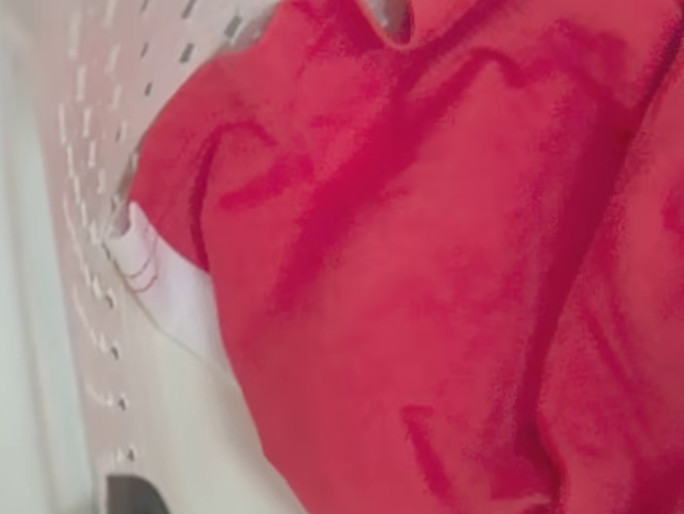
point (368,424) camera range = 0.20 m
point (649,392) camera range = 0.20 m
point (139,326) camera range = 0.20 m
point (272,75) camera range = 0.20 m
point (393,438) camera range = 0.20 m
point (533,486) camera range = 0.21 m
